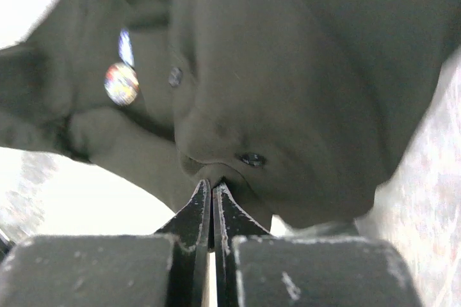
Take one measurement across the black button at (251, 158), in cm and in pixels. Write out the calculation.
Real size ≈ 1.7 cm
Edges: (240, 156), (264, 162)
Size in pixels = √((264 − 240)² + (162 − 156)²) = 25 px
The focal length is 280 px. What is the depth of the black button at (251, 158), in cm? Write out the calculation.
Depth = focal length × real size ÷ size in pixels = 280 × 1.7 ÷ 25 = 19.0 cm
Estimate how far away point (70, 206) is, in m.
0.356
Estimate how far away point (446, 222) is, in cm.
18.3
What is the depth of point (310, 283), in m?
0.031
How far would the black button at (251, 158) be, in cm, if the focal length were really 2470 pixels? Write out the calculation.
Depth = focal length × real size ÷ size in pixels = 2470 × 1.7 ÷ 25 = 168.0 cm
